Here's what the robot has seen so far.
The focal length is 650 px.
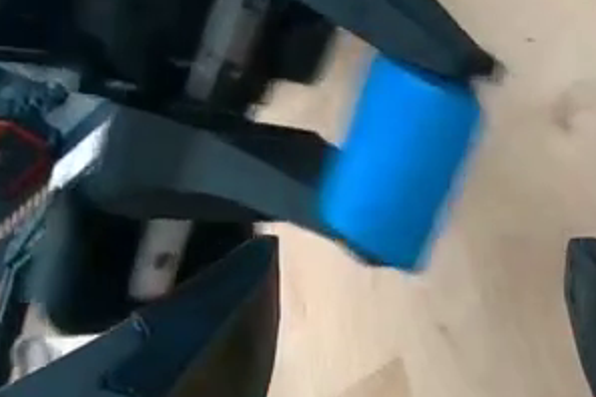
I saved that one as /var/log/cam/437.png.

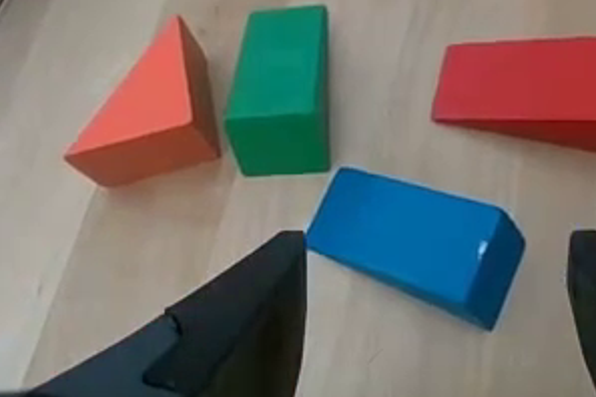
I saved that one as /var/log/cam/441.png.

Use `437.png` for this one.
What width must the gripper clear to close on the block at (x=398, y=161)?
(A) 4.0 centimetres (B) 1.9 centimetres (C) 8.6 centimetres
B
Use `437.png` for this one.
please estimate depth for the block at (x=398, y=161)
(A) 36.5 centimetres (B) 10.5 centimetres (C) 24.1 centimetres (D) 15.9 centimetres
B
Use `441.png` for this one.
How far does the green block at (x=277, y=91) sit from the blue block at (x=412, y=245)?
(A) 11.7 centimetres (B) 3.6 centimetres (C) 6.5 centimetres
C
